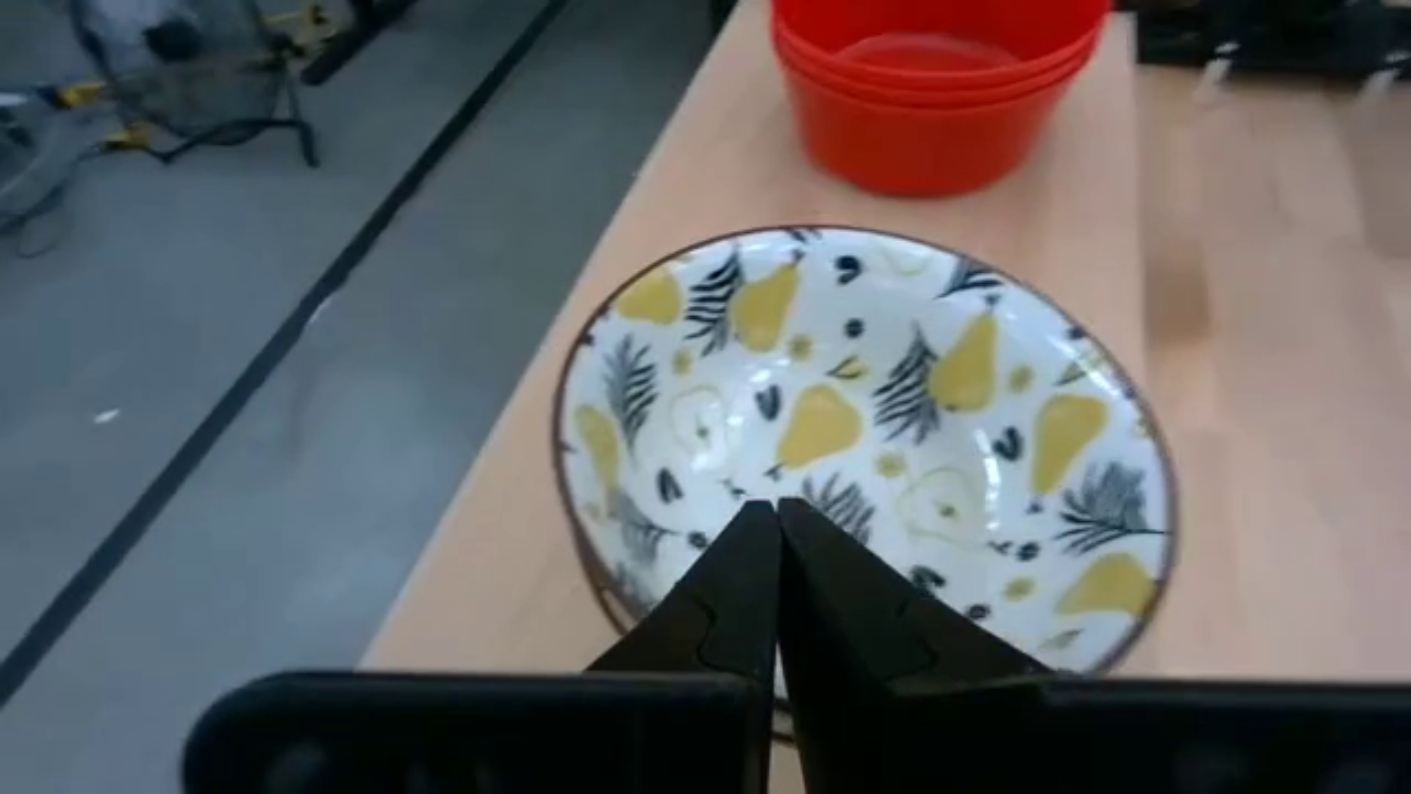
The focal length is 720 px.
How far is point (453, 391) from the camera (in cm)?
159.6
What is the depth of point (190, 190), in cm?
215.8
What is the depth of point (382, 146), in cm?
220.5
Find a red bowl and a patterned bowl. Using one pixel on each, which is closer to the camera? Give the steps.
Red bowl: at (922, 45), depth ≈ 31.4 cm
Patterned bowl: at (825, 365), depth ≈ 19.3 cm
Depths: 19.3 < 31.4
Closer to the camera: patterned bowl
